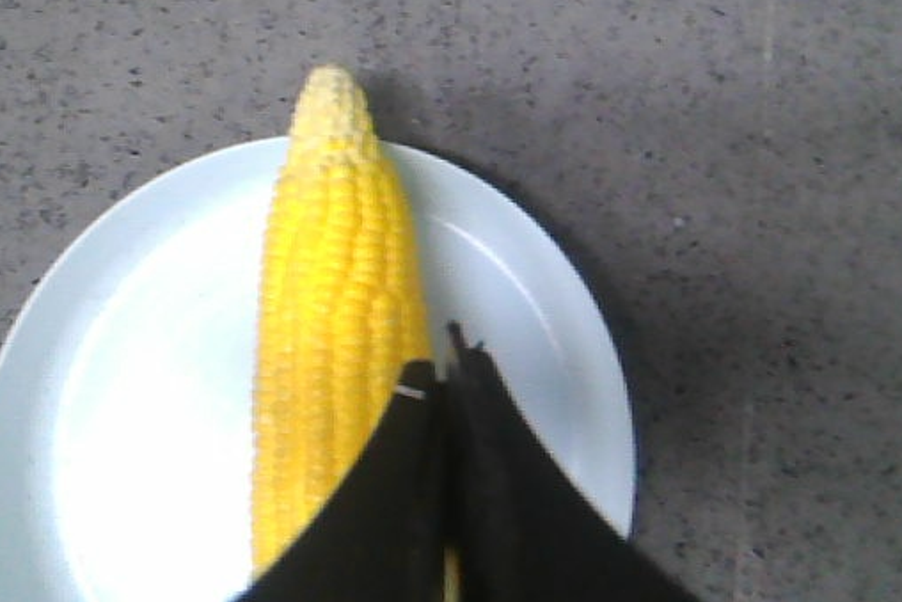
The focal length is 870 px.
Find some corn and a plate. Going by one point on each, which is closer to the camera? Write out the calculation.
Corn: pixel (340, 290), depth ≈ 22.7 cm
Plate: pixel (110, 517), depth ≈ 25.9 cm
Compare the depths: 22.7 < 25.9
Answer: corn
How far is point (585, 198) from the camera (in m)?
0.28
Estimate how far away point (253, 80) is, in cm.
28.9
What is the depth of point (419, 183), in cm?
26.4
